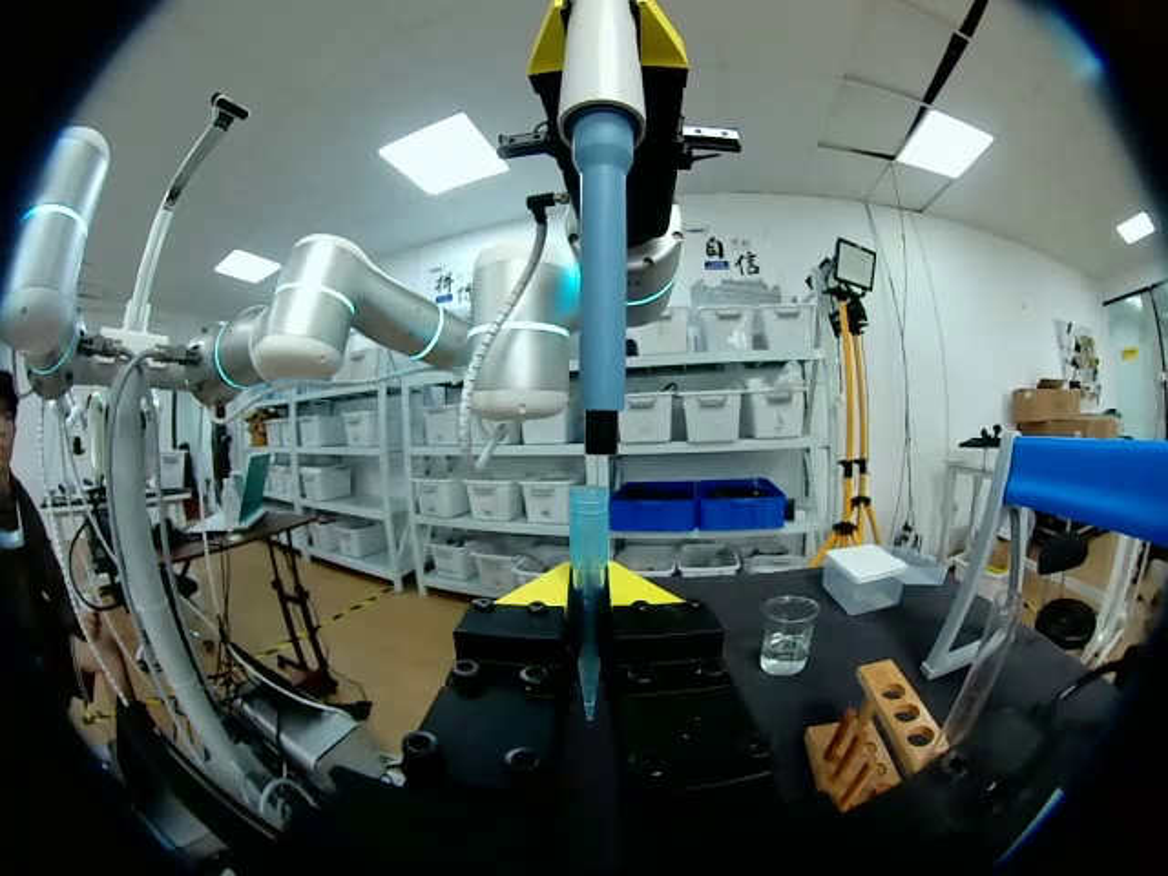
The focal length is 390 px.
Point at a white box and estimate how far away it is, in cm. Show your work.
Location: (712, 409)
Edges: (710, 392), (713, 443)
Apparent span = √((713 - 710)² + (443 - 392)²) = 51 px
Physical span ≈ 23.4 cm
Depth = focal length · physical span / apparent span = 390 · 23.4 / 51 = 178.9 cm
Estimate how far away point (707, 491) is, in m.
2.121
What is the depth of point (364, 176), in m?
1.748
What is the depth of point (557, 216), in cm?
248.6
